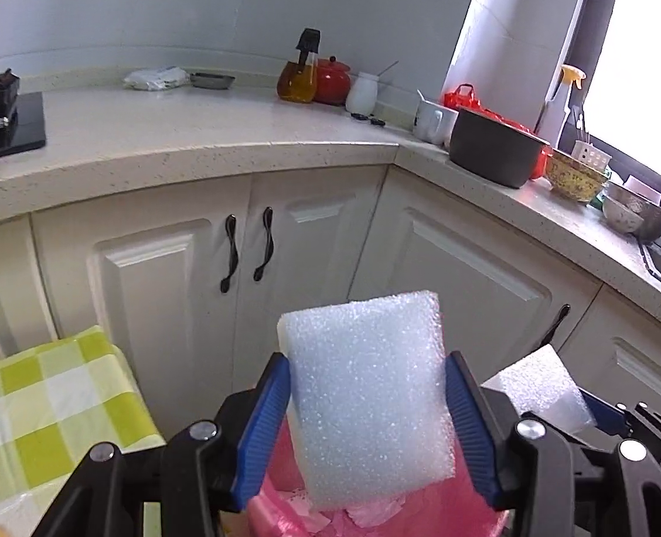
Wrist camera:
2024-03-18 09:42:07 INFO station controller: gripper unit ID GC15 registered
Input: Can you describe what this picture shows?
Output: A gripper with blue pads holds a white foam block above a pink-lined bin in a kitchen with pale cabinets and a speckled countertop.
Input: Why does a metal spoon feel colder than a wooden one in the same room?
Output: Metal conducts heat away from your hand faster than wood does.
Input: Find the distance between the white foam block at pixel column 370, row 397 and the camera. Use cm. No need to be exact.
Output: 12 cm
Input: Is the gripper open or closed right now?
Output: Partly open, around a foam block
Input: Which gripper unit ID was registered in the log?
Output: GC15
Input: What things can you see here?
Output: There are white foam blocks, a pink bin liner, a green and white checked cloth, cabinets, a dark pot, bowls, a spray bottle, a red pot and a bottle of amber liquid.
